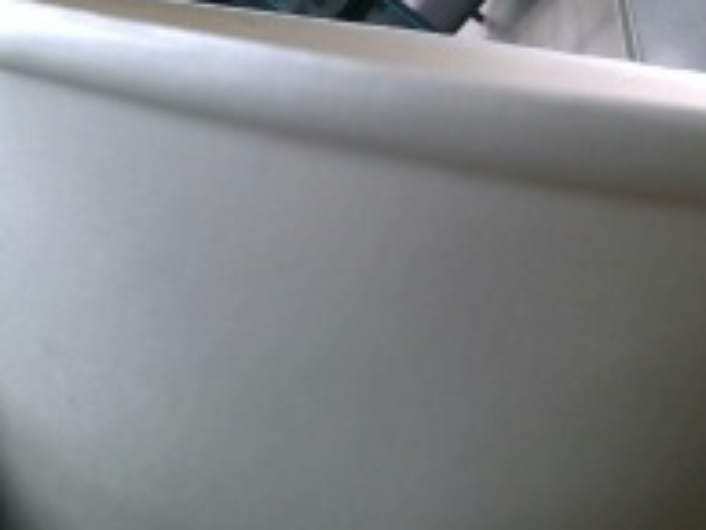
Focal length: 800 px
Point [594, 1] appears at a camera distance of 2730 mm.
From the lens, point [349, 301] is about 49 mm away.
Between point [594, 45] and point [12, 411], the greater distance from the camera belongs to point [594, 45].
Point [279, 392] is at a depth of 53 mm.
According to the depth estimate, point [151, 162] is 50 mm from the camera.
